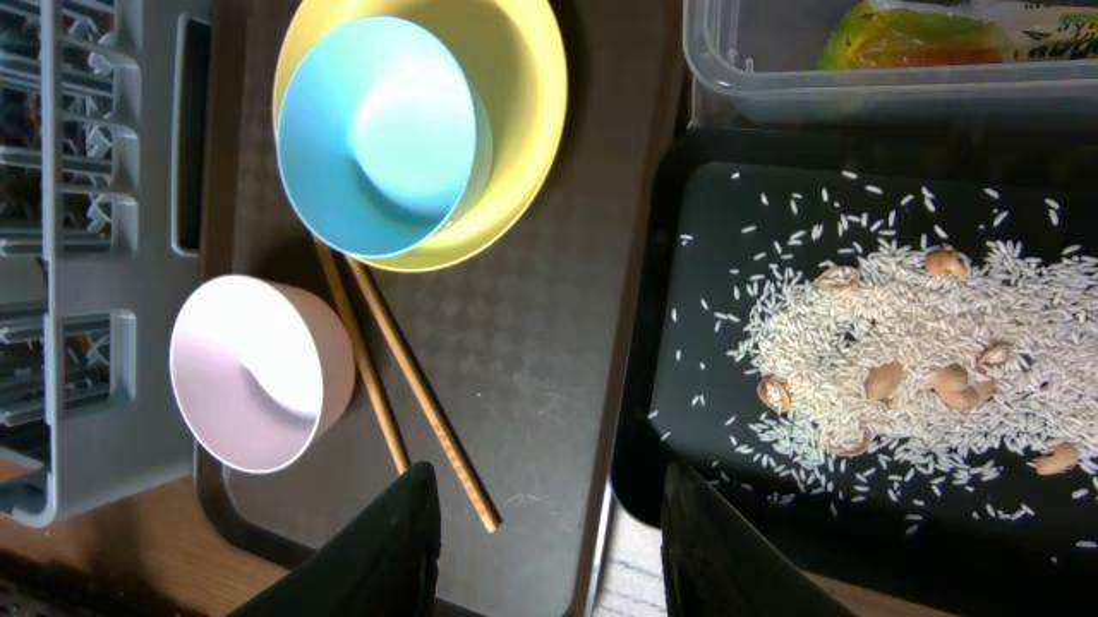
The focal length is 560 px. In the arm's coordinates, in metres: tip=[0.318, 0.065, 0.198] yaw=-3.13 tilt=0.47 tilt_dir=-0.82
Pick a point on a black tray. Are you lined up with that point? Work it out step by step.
Black tray: at (970, 566)
Where the gripper would land: (673, 340)
Offset right in the picture ≈ 0.138 m
Offset up in the picture ≈ -0.099 m
Picture right, in the arm's axes = (cos(yaw), sin(yaw)) = (cos(-3.13), sin(-3.13)) = (-1.000, -0.012)
Picture up, in the arm's axes = (-sin(yaw), cos(yaw)) = (0.012, -1.000)
Move = offset right · picture right + offset up · picture up = 0.138 · (-1.000, -0.012) + (-0.099) · (0.012, -1.000) = (-0.139, 0.097) m
New position = tip + move = (0.318, 0.065) + (-0.139, 0.097) = (0.179, 0.162) m
Length of the move = √((-0.139)² + 0.097²) = 0.169 m
Lined up (within 0.02 m)? 0.169 ≥ 0.02, so no
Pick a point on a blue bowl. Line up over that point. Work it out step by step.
Blue bowl: at (383, 127)
Where the gripper would land: (673, 340)
Offset right in the picture ≈ -0.171 m
Offset up in the picture ≈ 0.119 m
Picture right, in the arm's axes = (cos(yaw), sin(yaw)) = (cos(-3.13), sin(-3.13)) = (-1.000, -0.012)
Picture up, in the arm's axes = (-sin(yaw), cos(yaw)) = (0.012, -1.000)
Move = offset right · picture right + offset up · picture up = -0.171 · (-1.000, -0.012) + 0.119 · (0.012, -1.000) = (0.172, -0.117) m
New position = tip + move = (0.318, 0.065) + (0.172, -0.117) = (0.490, -0.052) m
Length of the move = √(0.172² + (-0.117)²) = 0.208 m
Lined up already (within 0.02 m)? 0.208 ≥ 0.02, so no
